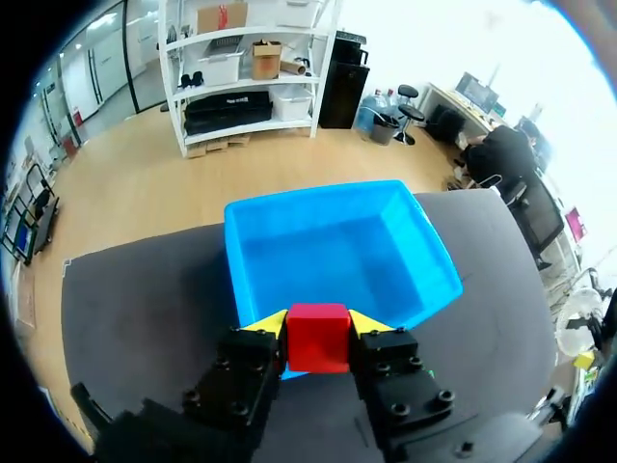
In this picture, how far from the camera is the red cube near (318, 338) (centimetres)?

9 centimetres

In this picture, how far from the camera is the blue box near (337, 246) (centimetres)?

26 centimetres

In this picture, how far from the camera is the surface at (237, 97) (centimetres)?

126 centimetres

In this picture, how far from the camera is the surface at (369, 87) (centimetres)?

160 centimetres

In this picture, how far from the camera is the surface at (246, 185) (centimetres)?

121 centimetres

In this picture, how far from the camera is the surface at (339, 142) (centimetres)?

162 centimetres

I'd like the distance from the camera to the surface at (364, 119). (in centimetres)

171 centimetres

